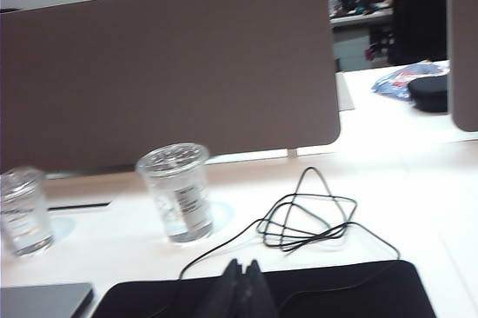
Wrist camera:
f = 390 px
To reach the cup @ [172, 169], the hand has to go left.
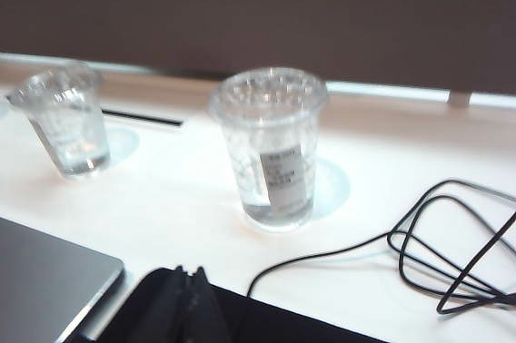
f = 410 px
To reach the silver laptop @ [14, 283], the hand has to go left.
